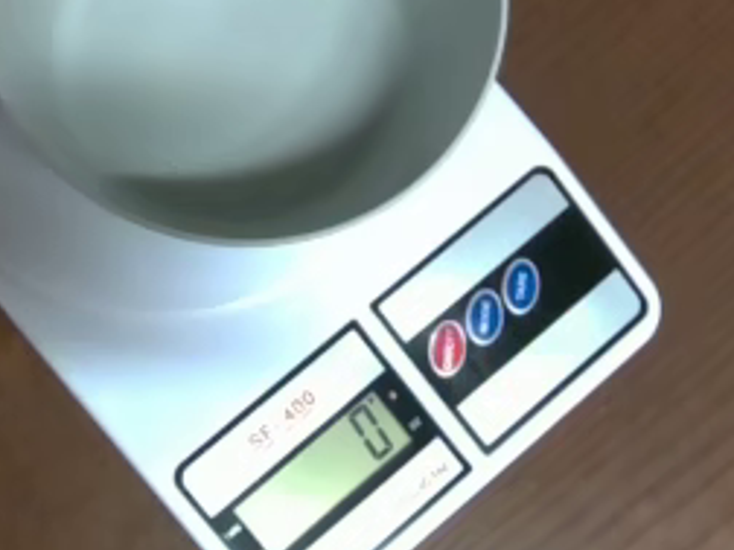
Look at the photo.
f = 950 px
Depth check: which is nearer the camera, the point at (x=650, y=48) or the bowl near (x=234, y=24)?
The bowl near (x=234, y=24) is closer to the camera.
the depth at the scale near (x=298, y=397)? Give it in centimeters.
About 26.2 cm.
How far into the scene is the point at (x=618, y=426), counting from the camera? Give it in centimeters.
The depth is 30.1 cm.
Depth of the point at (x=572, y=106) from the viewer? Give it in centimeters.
31.9 cm from the camera.
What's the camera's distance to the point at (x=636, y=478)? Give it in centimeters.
Somewhere near 29.9 cm.
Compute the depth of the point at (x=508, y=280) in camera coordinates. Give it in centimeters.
28.4 cm, roughly.
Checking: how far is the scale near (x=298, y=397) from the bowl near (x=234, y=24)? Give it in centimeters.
10.2 cm or so.
